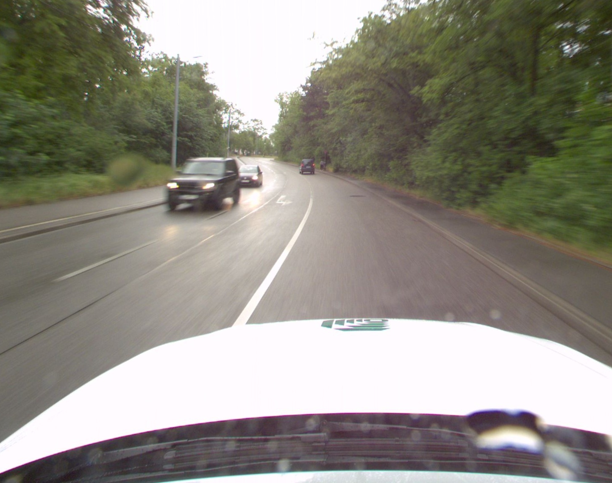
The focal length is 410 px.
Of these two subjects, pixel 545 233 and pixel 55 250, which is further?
pixel 55 250

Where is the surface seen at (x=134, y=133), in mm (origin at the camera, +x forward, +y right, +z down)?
(32993, -13333, -8562)

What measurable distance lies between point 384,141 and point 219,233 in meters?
20.0

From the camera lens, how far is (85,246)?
340 inches

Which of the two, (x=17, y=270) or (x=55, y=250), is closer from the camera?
(x=17, y=270)

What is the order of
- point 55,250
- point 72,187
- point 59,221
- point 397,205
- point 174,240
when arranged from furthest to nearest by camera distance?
point 72,187
point 397,205
point 59,221
point 174,240
point 55,250

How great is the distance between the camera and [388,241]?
832 centimetres

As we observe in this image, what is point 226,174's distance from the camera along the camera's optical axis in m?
16.2

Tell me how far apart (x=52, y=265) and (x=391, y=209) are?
32.7 feet

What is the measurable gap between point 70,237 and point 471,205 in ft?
35.6

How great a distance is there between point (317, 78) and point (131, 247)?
14639 millimetres

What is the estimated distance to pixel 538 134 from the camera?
10483mm

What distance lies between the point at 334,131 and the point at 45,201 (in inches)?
1302

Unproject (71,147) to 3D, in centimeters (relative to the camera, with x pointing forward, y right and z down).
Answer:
(2007, -1087, -444)

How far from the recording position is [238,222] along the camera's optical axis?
39.2 feet

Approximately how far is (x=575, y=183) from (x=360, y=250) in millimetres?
4320

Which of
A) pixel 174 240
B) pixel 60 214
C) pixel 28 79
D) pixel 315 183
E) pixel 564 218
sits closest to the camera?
pixel 564 218

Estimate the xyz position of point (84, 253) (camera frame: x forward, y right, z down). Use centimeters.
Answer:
(807, -393, 13)

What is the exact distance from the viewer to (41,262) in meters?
7.41

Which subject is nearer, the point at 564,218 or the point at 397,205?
the point at 564,218

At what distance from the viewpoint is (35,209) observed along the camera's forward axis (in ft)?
44.6

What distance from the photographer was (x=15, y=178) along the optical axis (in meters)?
16.0

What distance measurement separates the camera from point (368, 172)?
3222 centimetres
